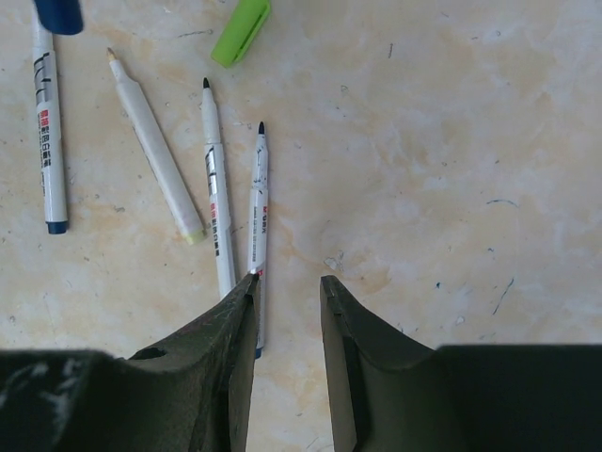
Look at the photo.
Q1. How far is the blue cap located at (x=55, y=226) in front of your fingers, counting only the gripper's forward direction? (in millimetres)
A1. Approx. 54 mm

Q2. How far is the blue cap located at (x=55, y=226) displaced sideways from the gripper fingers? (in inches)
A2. Left 5.3 in

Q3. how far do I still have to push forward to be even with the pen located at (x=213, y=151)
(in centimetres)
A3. Approx. 7.9 cm

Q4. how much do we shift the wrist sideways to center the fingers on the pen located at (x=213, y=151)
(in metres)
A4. Left 0.043 m

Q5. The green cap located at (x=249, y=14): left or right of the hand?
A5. Left

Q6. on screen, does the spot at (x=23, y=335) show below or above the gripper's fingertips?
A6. Below

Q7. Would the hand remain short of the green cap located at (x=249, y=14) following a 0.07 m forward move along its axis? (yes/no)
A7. Yes

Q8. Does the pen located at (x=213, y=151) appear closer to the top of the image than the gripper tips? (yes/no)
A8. Yes

